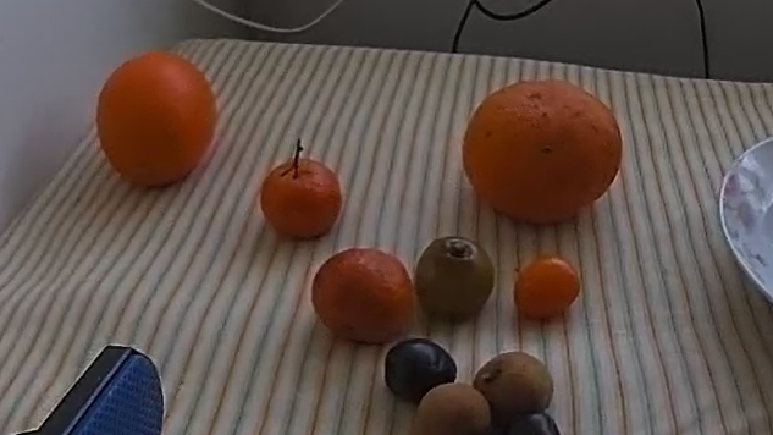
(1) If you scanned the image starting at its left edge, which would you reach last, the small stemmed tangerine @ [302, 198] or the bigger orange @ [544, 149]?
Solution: the bigger orange
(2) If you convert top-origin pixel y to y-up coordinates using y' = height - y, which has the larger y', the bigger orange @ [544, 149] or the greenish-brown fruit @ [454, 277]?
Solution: the bigger orange
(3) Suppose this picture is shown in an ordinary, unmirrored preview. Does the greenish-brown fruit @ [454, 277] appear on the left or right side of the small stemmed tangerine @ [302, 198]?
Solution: right
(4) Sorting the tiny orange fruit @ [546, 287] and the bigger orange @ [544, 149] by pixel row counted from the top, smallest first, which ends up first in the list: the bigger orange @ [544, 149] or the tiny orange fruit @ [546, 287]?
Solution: the bigger orange
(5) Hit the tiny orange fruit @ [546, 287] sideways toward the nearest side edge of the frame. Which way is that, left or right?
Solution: right
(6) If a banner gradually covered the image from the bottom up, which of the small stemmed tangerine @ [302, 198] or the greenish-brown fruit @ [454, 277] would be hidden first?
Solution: the greenish-brown fruit
